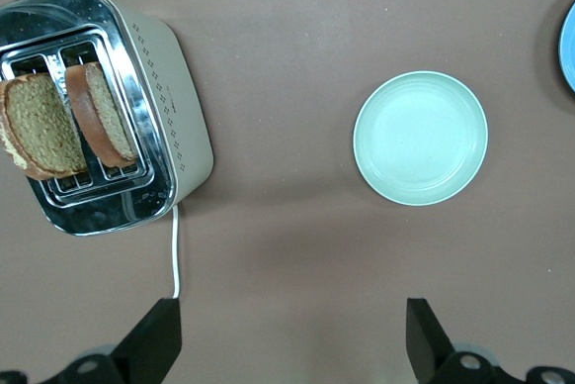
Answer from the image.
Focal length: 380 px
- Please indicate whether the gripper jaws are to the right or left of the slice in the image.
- Right
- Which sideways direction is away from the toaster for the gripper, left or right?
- Right
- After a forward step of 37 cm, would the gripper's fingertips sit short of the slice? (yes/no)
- No
